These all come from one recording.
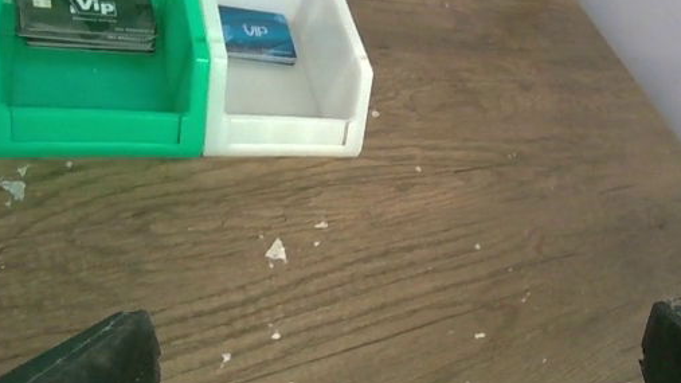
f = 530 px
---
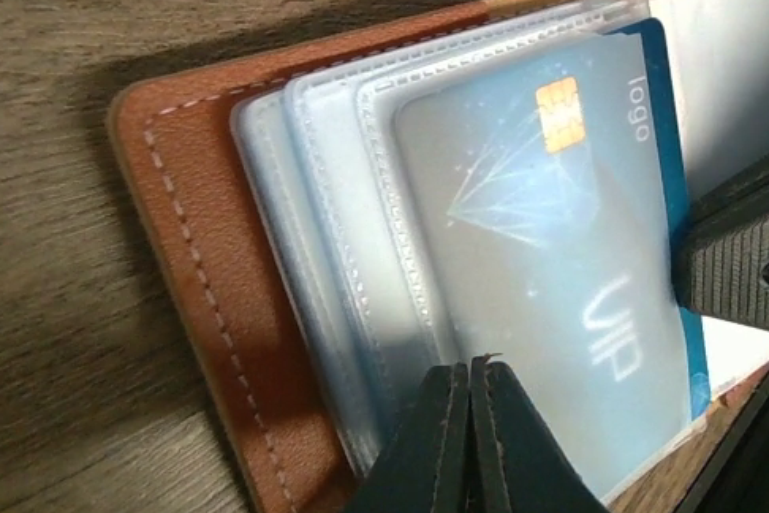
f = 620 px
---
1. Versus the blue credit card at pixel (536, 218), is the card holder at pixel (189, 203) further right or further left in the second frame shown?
Left
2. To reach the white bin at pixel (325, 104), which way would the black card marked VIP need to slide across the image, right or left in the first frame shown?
Right
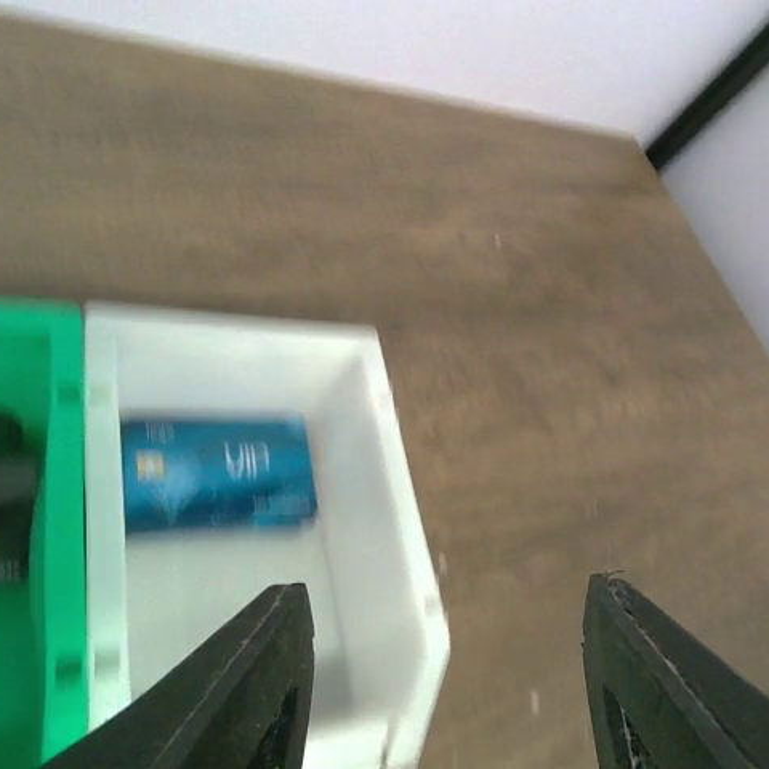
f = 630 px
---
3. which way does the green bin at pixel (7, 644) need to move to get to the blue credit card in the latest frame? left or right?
Right
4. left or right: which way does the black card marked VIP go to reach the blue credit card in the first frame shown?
Right
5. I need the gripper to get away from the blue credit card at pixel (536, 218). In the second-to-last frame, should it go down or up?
Down
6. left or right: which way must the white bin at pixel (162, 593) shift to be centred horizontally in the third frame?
Right
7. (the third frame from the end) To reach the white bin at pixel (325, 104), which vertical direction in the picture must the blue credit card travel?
Down
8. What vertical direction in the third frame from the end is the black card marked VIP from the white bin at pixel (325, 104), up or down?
Up
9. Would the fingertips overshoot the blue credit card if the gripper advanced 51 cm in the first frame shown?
Yep
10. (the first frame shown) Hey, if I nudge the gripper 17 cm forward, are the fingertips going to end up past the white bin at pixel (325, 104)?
Nope
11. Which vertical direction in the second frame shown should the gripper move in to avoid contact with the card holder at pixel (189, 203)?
Down
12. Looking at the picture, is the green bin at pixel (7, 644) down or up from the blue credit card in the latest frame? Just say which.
Down
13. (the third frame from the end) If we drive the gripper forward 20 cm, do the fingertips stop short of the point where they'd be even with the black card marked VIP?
Yep
